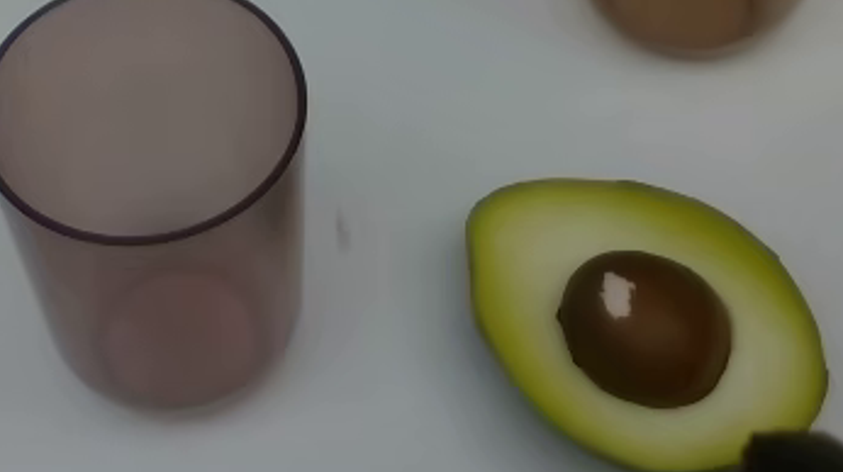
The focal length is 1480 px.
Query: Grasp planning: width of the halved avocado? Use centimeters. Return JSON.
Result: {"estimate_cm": 7.6}
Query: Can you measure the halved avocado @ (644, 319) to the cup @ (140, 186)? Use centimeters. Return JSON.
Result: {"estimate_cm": 13.3}
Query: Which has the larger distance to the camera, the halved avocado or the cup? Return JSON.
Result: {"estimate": "cup"}
